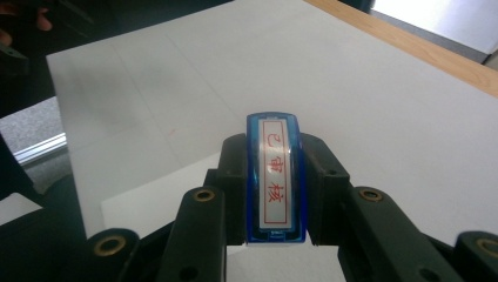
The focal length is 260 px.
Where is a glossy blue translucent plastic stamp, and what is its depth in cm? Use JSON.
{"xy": [275, 173], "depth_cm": 8.7}
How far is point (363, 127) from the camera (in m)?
0.313
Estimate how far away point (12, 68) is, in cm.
24.8
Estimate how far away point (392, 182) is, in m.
0.263
